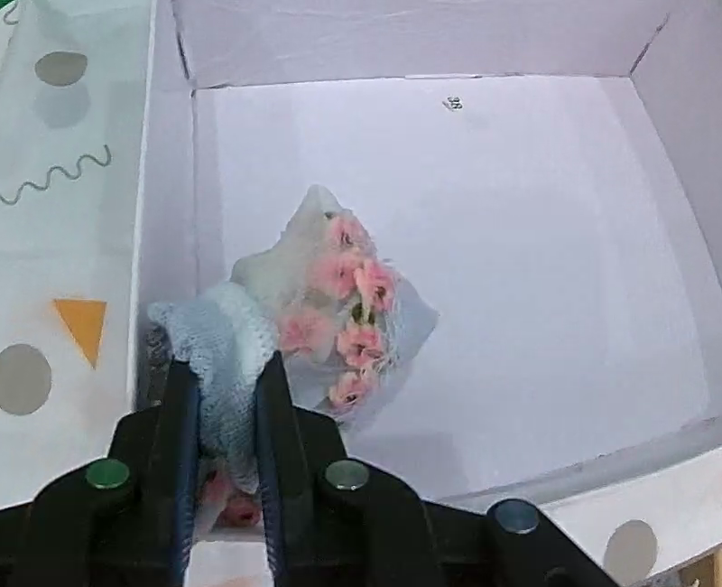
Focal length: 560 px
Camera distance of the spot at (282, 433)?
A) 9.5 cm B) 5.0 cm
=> A
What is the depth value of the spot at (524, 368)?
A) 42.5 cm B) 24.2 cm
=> B
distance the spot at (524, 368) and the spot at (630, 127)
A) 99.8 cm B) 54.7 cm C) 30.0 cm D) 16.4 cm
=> D
